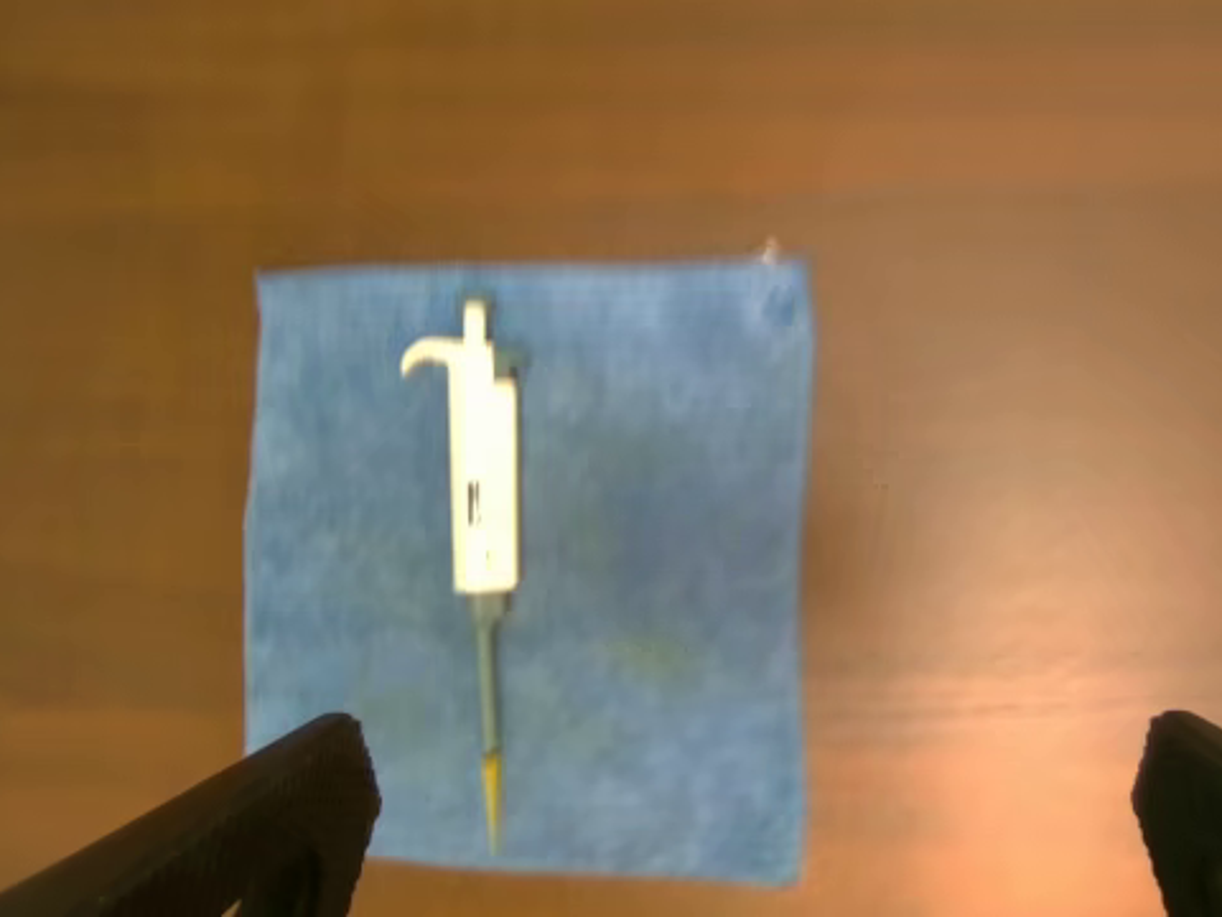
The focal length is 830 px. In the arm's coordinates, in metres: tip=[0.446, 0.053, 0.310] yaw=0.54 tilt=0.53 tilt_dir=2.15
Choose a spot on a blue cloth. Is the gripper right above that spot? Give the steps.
Blue cloth: pixel (653, 663)
Spot straight below the gripper: (788, 574)
Gap right in the picture ≈ -0.065 m
Gap up in the picture ≈ -0.044 m
Picture right, in the arm's axes = (cos(yaw), sin(yaw)) = (cos(0.54), sin(0.54)) = (0.858, 0.514)
Picture up, in the arm's axes = (-sin(yaw), cos(yaw)) = (-0.514, 0.858)
Move = gap right × picture right + gap up × picture up = -0.065 × (0.858, 0.514) + (-0.044) × (-0.514, 0.858) = (-0.033, -0.071) m
Target = tip + move = (0.446, 0.053) + (-0.033, -0.071) = (0.413, -0.018) m
Length of the move = √((-0.033)² + (-0.071)²) = 0.078 m
Lined up (within 0.02 m)? 0.078 ≥ 0.02, so no
